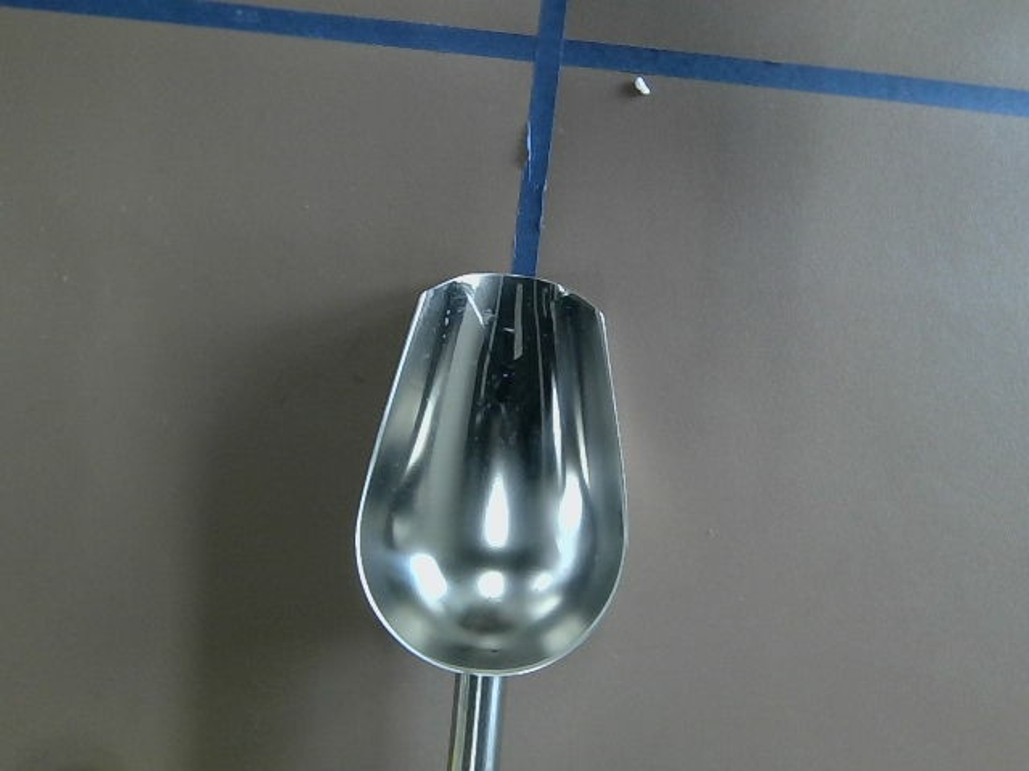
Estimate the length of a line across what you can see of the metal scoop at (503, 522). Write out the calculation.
True size ≈ 10.0 cm
Edge pixels: (357, 522), (623, 522)
Size in pixels = 623 - 357 = 266 px
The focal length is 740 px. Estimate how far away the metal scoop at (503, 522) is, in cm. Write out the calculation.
Distance from the camera = focal length * true size / size in pixels = 740 * 10.0 / 266 = 27.8 cm
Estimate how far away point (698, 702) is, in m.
0.31
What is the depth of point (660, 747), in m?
0.31
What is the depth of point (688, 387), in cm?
30.2
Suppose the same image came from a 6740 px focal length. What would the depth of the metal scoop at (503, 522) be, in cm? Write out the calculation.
Distance from the camera = focal length * true size / size in pixels = 6740 * 10.0 / 266 = 253.4 cm
